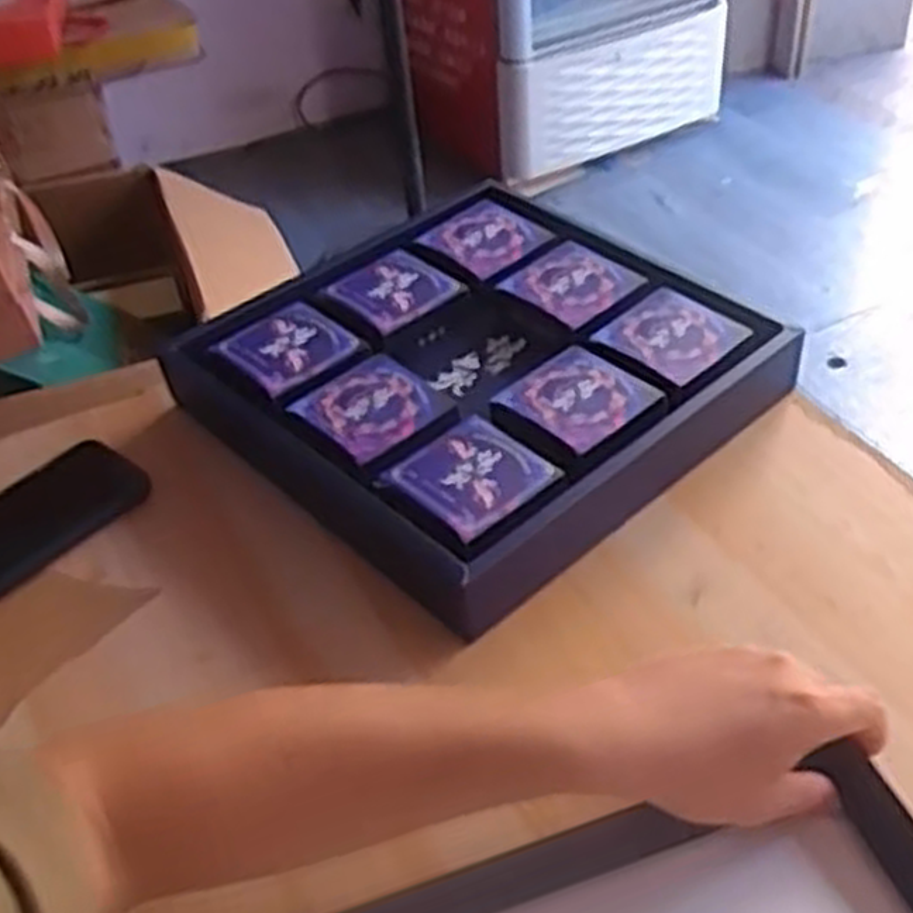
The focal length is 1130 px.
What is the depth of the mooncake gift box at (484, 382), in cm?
85.9
